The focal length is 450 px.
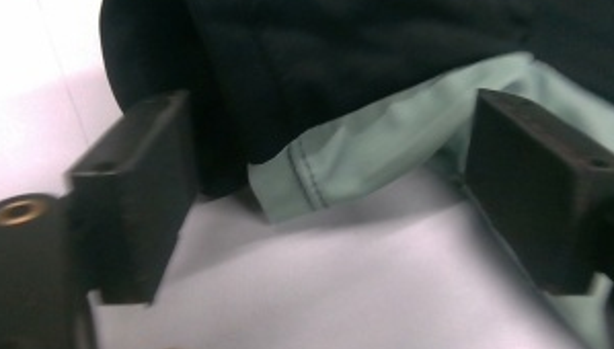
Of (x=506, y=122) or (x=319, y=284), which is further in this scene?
(x=319, y=284)

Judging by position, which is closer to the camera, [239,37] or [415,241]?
[239,37]

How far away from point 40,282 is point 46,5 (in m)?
0.116

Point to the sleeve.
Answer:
[286, 58]

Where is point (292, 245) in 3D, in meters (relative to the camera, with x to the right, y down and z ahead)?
(-0.004, 0.018, 0.116)

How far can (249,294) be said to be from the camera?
108 millimetres

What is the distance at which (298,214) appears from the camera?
0.116 meters

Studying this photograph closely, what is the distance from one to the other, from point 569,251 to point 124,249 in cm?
6.8

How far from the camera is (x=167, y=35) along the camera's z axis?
0.102 meters

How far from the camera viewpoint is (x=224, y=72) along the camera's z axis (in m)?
0.093

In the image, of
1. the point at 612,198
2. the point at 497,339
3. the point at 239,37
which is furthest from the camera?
the point at 497,339

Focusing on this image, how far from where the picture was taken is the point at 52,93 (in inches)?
4.85

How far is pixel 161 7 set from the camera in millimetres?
99

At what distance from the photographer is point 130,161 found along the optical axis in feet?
0.225

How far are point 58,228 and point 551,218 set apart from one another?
0.248 ft

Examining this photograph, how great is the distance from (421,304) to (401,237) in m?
0.018

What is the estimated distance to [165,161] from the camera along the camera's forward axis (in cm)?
8.0

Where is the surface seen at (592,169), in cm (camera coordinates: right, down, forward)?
(4.3, -0.1, 6.7)
